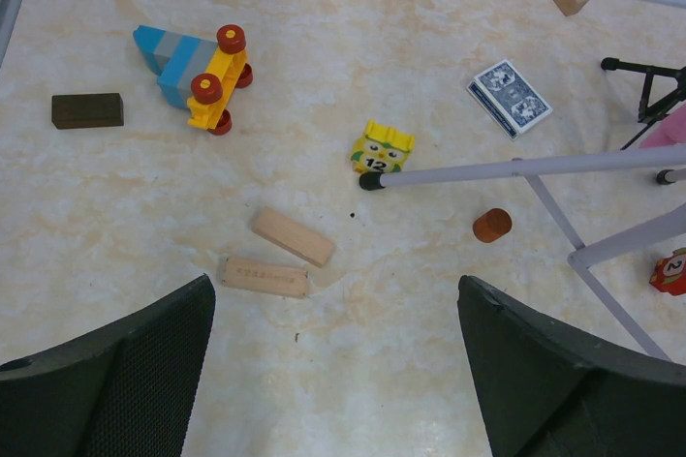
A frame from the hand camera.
From this photo, how wide is the owl toy at (x=382, y=149)?
5.3cm
What's the range from the camera to the brown cylinder at (x=493, y=225)?
42.6cm
narrower than 20cm, the blue card deck? (Y/N)
Y
Between the blue card deck and the owl toy at (x=382, y=149), which is at greater depth?
The blue card deck
